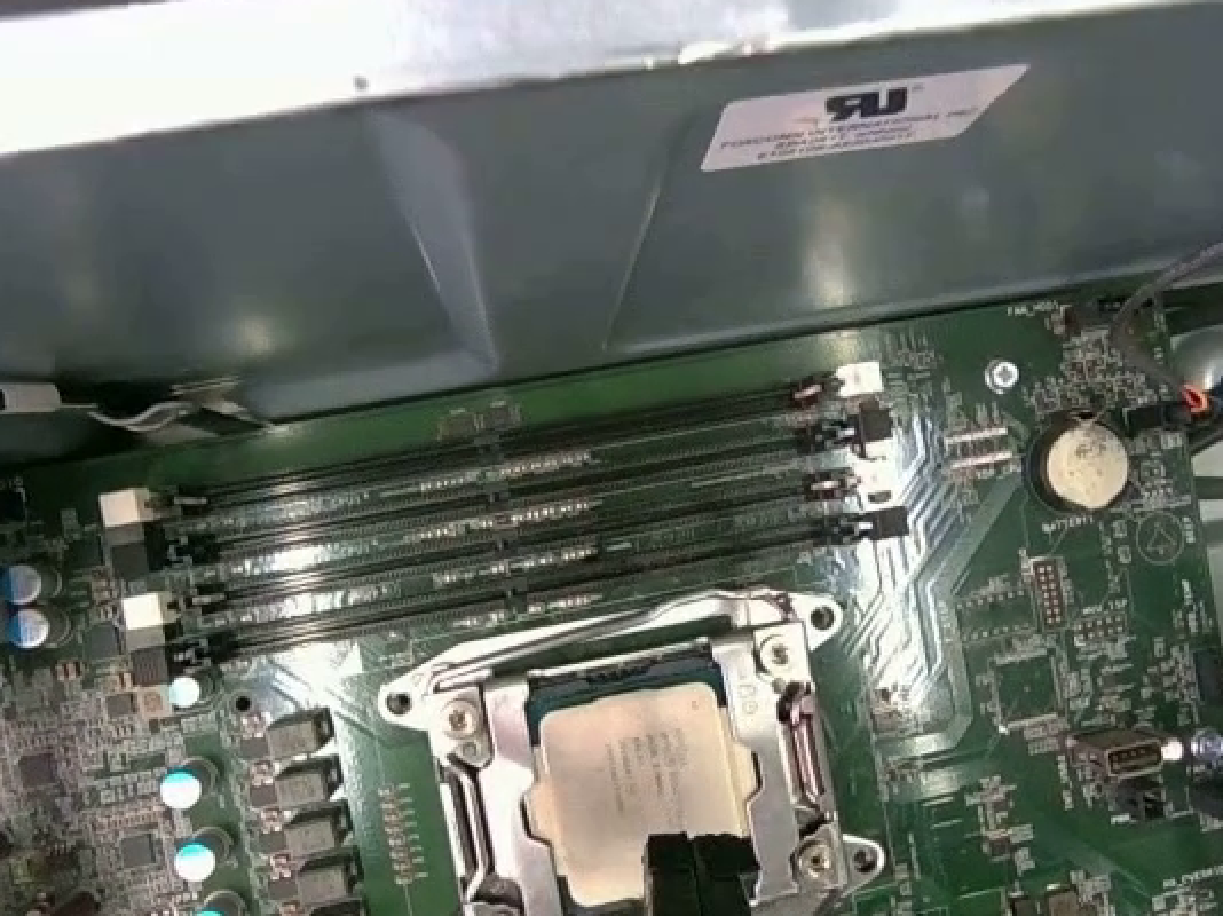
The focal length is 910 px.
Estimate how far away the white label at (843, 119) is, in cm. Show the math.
Physical size ≈ 2.9 cm
Opposite edges: (714, 137), (995, 99)
Size in the image = √((995 − 714)² + (137 − 99)²) = 284 px
Distance from the camera = focal length × physical size ÷ size in the image = 910 × 2.9 ÷ 284 = 9.3 cm
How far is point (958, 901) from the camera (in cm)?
20.7
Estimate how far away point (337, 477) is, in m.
0.19
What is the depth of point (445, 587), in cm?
19.4
